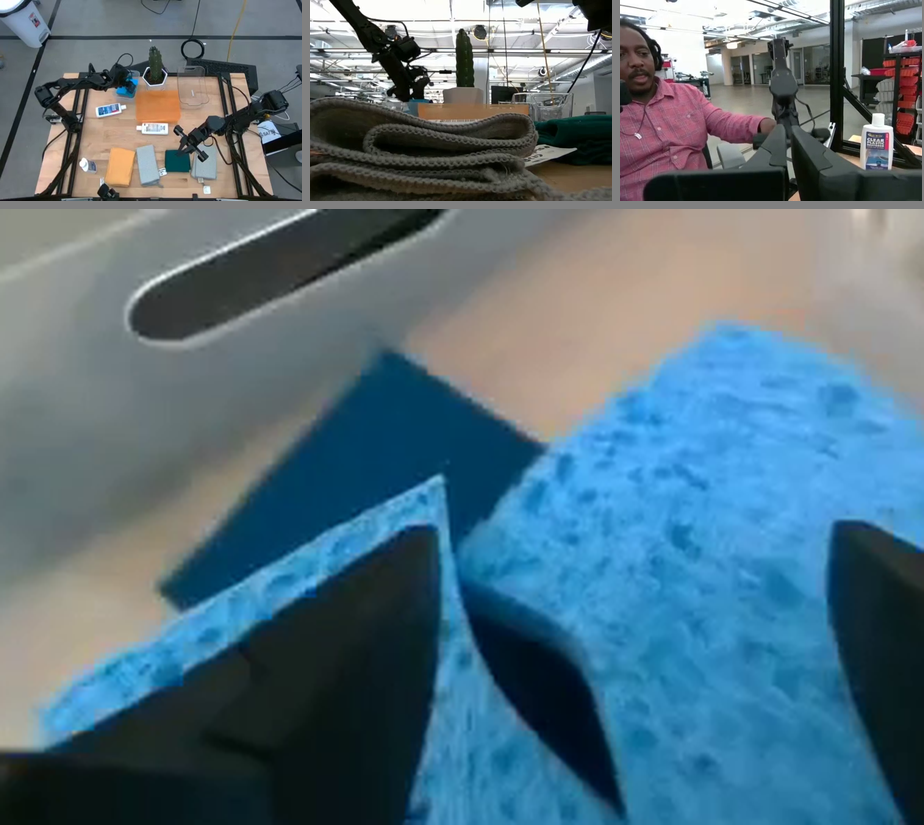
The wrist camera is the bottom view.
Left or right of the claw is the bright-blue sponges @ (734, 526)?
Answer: Right
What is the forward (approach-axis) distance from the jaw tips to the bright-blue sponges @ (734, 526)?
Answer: About 0.014m
